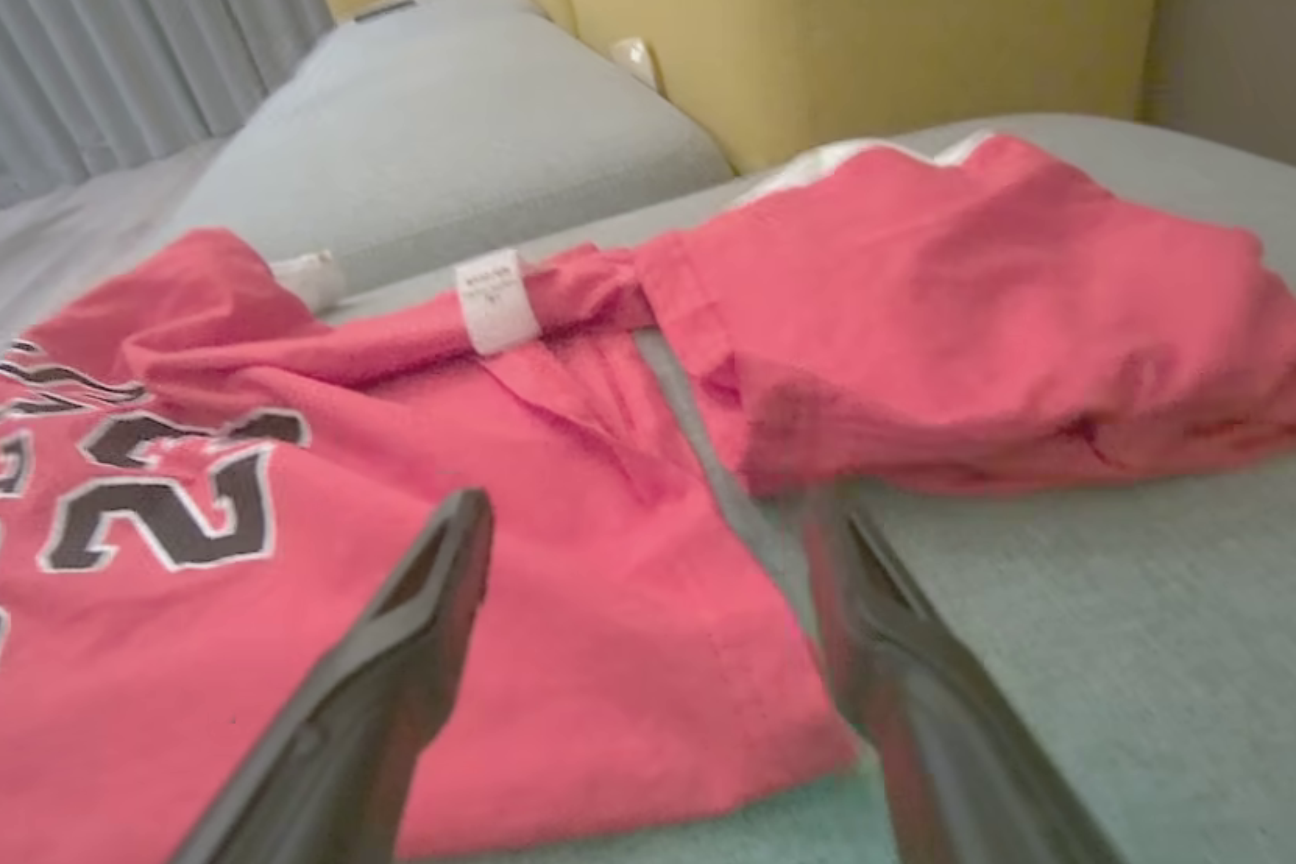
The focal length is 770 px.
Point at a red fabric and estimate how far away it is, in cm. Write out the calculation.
Pixel: (956, 326)
Edges: (670, 341), (1285, 288)
Apparent span = sqrt((1285 - 670)**2 + (341 - 288)**2) = 617 px
Real span ~ 15.9 cm
Distance = focal length * real span / apparent span = 770 * 15.9 / 617 = 19.8 cm
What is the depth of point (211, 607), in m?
0.216
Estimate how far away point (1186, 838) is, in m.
0.130
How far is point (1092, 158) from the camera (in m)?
0.367
